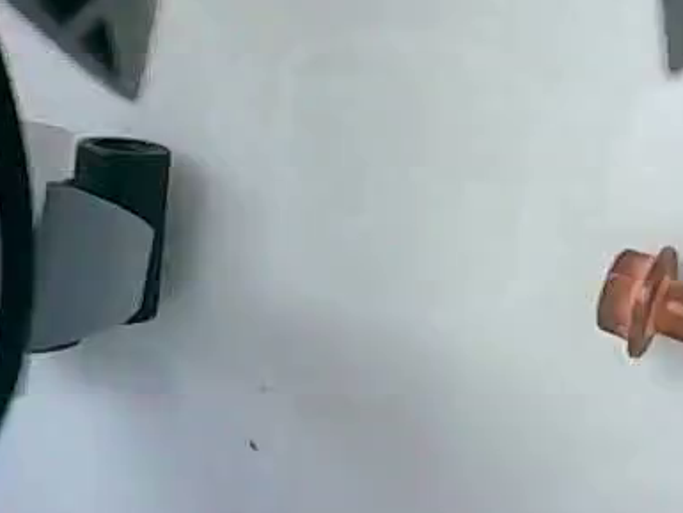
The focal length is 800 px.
Q1. What's the camera depth reading for the spot at pixel (x=103, y=386)? Tell me briefly.
A1. Roughly 26.2 cm.

Q2. What's the camera depth reading for the spot at pixel (x=132, y=348)? Tell me briefly.
A2. Roughly 26.3 cm.

Q3. What's the camera depth reading for the spot at pixel (x=176, y=277)? Tell me briefly.
A3. Roughly 26.4 cm.

Q4. What's the camera depth reading for the spot at pixel (x=93, y=354)? Tell me briefly.
A4. Roughly 26.2 cm.

Q5. What's the camera depth reading for the spot at pixel (x=77, y=96)? Tell me briefly.
A5. Roughly 25.9 cm.

Q6. What's the camera depth reading for the spot at pixel (x=103, y=375)? Tell me briefly.
A6. Roughly 26.2 cm.

